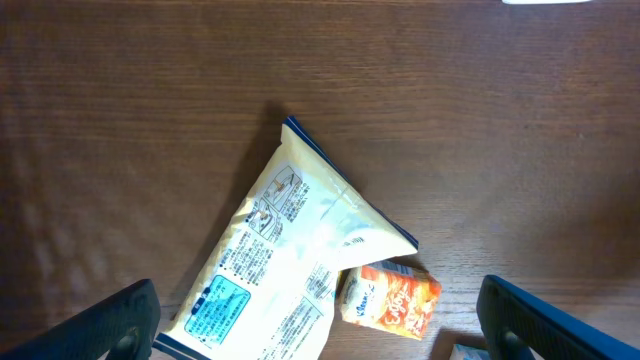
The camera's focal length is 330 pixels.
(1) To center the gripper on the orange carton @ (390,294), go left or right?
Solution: Easy: right.
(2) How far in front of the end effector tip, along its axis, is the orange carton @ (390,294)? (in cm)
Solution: Approx. 12.9 centimeters.
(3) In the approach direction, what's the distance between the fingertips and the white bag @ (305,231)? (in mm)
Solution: Close to 118 millimeters.
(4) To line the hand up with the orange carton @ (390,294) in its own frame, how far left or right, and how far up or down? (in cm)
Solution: Shift 5.8 centimeters to the right and 13.0 centimeters down.
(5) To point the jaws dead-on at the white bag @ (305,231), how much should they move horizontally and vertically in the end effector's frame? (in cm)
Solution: The in-plane displacement from the gripper axis to the white bag @ (305,231) amounts to 1.0 centimeters to the left and 6.0 centimeters down.
